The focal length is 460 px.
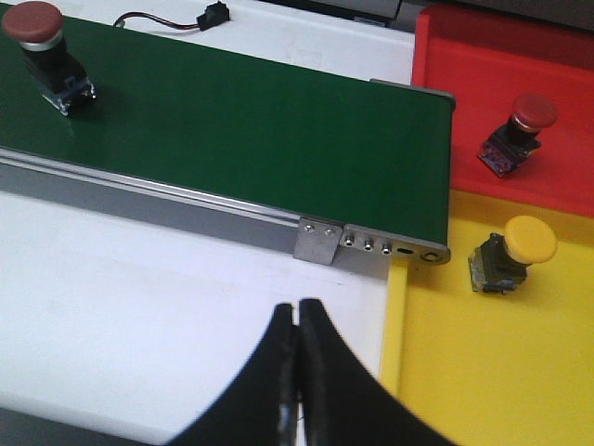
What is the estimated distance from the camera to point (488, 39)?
1.762ft

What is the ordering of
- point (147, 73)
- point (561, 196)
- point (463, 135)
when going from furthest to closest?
1. point (463, 135)
2. point (561, 196)
3. point (147, 73)

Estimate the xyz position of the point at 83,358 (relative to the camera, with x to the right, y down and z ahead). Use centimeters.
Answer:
(-15.5, 10.7, 33.9)

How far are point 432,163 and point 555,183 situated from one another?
0.549ft

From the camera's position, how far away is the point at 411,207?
34.7 cm

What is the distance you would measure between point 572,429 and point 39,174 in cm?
48.3

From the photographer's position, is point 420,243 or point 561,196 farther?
point 561,196

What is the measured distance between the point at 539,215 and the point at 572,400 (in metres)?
0.152

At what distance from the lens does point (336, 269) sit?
0.392 metres

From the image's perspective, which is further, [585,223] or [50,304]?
[585,223]

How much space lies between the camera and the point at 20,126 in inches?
13.88

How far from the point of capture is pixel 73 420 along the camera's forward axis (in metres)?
0.319

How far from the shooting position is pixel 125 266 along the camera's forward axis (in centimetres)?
37.8

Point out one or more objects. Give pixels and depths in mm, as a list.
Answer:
- red tray (463, 84): 516 mm
- yellow tray (483, 372): 356 mm

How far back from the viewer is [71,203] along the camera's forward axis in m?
0.403

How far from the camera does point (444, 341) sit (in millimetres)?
366

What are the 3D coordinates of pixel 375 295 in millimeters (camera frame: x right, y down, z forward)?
(68, 70, 383)

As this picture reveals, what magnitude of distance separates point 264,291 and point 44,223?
197mm
